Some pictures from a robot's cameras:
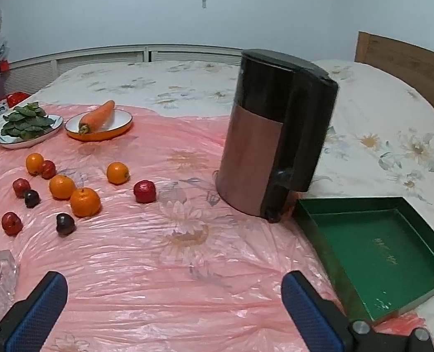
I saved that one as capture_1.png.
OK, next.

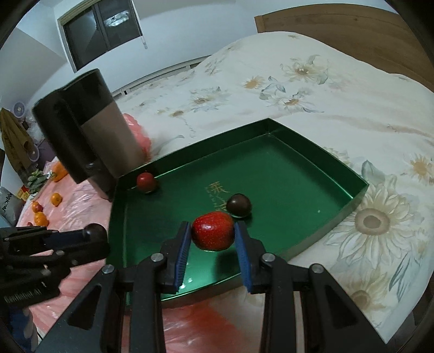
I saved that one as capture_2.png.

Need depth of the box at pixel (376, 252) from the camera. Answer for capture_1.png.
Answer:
About 33.6 centimetres
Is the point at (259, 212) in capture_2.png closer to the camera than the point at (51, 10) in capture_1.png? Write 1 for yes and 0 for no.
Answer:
1
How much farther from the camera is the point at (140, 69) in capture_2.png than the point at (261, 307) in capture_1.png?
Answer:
120.8 centimetres
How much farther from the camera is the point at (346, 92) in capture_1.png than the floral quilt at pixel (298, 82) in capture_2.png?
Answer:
48.2 centimetres
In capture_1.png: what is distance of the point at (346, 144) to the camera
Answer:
About 68.0 centimetres
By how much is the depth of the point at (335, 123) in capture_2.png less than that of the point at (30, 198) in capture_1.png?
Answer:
5.9 centimetres
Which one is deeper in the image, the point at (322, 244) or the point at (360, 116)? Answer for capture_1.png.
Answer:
The point at (360, 116)
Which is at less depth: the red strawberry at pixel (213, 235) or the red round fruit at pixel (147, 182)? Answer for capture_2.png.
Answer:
The red strawberry
